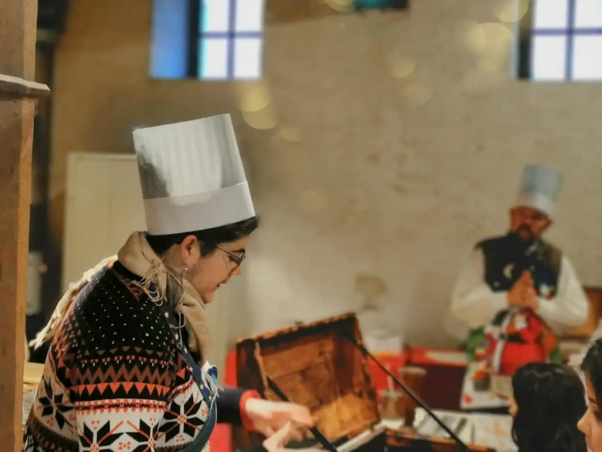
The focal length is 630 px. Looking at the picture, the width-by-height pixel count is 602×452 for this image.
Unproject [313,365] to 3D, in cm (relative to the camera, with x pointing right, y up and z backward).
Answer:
(3, -36, -165)

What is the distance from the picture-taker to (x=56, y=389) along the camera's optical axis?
1.00 metres

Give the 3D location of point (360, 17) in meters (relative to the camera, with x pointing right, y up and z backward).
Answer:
(0.17, 0.59, -1.81)

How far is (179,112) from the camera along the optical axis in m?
1.79

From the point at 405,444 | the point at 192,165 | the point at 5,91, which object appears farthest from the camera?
the point at 405,444

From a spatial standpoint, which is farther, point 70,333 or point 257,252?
point 257,252

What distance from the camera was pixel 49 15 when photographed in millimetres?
1775

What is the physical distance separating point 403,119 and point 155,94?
2.37 ft

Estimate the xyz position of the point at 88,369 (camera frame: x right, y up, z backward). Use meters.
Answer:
(-0.32, -0.21, -0.95)

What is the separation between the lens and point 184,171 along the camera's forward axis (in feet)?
3.84

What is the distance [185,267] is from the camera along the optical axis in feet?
3.69

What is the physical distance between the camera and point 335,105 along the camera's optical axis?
6.10 feet

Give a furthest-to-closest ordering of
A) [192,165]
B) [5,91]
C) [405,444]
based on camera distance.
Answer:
[405,444] > [192,165] > [5,91]

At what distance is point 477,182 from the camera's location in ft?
6.08

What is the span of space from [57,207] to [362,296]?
0.91 metres

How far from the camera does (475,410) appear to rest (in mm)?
1777

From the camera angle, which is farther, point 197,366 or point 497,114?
point 497,114

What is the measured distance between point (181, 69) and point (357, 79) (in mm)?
510

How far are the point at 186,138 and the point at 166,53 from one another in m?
0.74

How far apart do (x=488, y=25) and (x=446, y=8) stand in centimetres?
13

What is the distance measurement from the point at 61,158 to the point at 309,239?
0.74 metres

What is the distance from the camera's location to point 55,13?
1787 mm

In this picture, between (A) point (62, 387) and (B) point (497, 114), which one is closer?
(A) point (62, 387)
